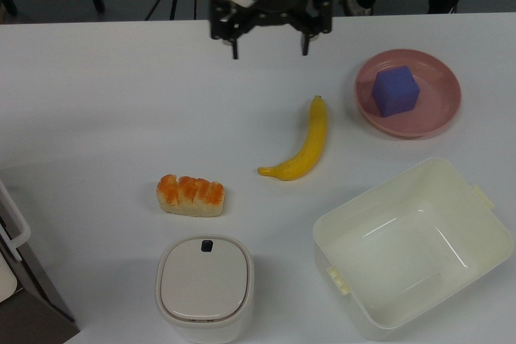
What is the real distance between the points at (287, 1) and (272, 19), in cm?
6.2
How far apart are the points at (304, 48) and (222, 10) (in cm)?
12.8
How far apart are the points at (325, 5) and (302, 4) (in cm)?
2.7
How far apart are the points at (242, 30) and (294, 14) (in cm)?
6.6
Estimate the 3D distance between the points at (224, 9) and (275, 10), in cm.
7.0
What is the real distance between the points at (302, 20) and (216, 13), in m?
0.10
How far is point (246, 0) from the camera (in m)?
0.51
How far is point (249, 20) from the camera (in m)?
0.63
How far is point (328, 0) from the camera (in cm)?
62.2
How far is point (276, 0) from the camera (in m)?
0.58
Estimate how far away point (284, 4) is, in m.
0.58
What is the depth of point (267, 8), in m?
0.59
